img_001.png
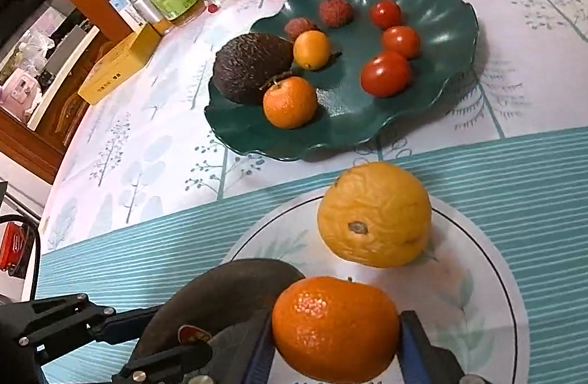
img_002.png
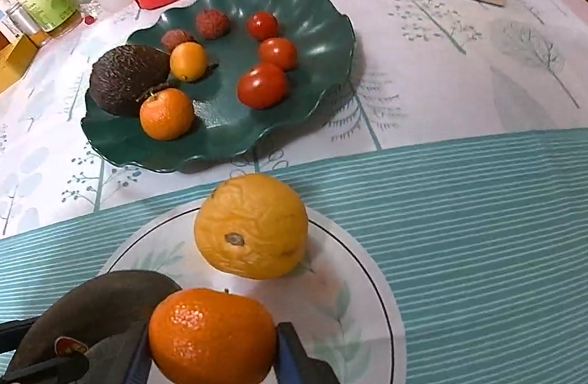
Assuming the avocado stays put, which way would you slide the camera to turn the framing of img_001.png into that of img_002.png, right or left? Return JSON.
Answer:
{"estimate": "right"}
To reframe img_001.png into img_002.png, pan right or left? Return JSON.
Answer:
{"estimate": "right"}
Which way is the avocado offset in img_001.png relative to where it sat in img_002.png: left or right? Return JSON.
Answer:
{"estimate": "right"}
